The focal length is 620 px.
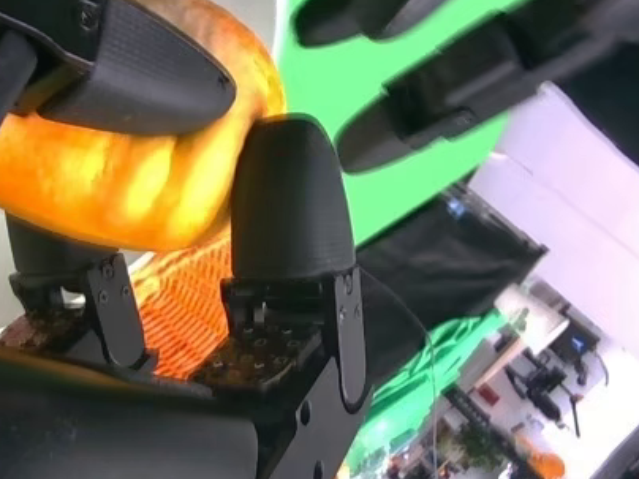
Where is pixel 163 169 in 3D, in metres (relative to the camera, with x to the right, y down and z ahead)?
(-0.026, -0.012, 0.101)

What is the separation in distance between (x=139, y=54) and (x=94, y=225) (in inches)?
1.23

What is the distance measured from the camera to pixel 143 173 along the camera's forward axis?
0.326 feet

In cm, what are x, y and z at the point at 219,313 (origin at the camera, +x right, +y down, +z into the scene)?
(-8.0, 5.9, 48.4)

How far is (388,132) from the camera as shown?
22.0cm

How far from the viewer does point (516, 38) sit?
196 mm

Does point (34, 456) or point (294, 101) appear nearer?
point (34, 456)

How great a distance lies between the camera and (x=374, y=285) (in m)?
1.022

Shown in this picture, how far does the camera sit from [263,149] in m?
0.110

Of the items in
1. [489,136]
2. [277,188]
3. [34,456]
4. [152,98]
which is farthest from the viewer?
[489,136]

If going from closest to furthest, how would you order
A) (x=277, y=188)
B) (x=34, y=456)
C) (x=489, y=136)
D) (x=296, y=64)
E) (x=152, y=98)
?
(x=34, y=456) → (x=152, y=98) → (x=277, y=188) → (x=296, y=64) → (x=489, y=136)

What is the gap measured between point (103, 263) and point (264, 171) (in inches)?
1.87

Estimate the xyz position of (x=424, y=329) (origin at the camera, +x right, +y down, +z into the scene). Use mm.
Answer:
(164, 143, 978)

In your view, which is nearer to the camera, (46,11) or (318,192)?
(46,11)

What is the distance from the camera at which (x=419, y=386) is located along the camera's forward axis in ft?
3.331

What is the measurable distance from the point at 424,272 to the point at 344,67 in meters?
0.636

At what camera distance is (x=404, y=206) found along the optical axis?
726 mm

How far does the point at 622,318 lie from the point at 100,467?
2.527m

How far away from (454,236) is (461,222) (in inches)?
1.32

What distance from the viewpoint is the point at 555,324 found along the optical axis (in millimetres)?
1052

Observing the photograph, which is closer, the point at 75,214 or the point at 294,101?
the point at 75,214

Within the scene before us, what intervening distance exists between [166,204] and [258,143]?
2.0 cm

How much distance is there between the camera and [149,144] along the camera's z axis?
0.326ft
